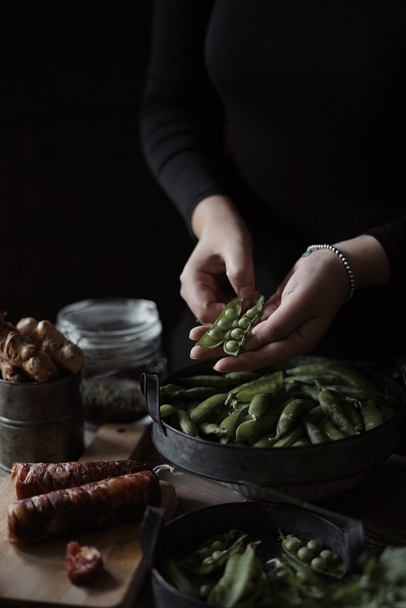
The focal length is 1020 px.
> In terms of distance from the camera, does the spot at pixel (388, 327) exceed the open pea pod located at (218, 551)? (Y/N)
Y.
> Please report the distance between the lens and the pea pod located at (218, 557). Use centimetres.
84.5 cm.
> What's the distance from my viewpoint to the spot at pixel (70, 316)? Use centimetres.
Depth: 130.2 cm.
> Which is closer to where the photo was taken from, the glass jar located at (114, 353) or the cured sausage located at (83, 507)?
The cured sausage is nearer the lens.
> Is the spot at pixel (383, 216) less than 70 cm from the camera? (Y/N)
N.
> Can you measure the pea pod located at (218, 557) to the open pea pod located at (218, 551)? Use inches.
Just about 0.2 in.
